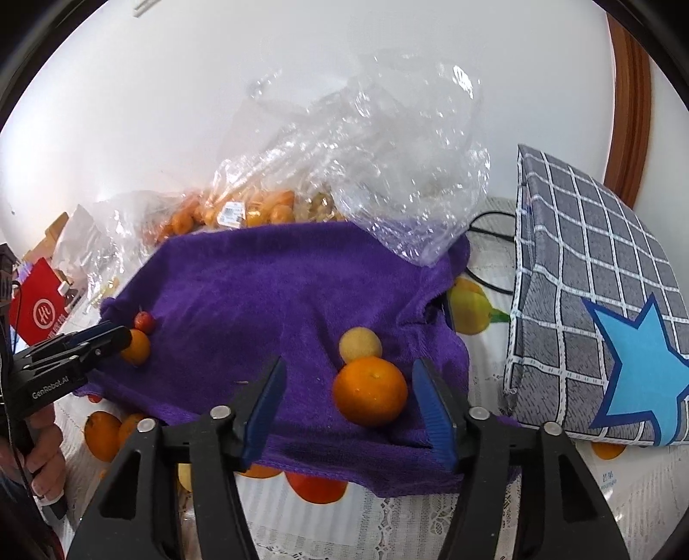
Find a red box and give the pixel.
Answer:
[37,310]

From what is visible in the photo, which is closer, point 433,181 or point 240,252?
point 433,181

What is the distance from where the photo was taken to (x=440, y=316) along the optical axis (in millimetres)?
158

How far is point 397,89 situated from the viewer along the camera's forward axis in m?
0.159

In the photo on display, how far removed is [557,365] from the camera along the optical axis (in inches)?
4.97

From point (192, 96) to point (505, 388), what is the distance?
0.559 metres

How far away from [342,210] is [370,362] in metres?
0.190

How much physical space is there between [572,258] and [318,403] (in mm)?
242

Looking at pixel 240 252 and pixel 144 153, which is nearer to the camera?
pixel 240 252

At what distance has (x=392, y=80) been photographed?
0.153m

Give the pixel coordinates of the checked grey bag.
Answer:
(581,302)

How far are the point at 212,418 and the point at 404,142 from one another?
263 mm

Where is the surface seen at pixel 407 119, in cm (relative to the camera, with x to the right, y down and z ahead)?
(5.1, -15.3, 19.5)

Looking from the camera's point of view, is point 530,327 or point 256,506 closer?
point 256,506

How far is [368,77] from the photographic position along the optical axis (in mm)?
153

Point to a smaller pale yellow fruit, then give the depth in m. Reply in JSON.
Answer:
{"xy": [360, 345], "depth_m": 0.157}

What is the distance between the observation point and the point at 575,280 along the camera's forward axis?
0.167 metres

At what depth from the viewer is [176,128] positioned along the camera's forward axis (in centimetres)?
34.3

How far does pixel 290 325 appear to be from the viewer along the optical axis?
0.200 metres

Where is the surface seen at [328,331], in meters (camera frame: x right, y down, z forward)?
(-0.015, 0.028, 0.192)
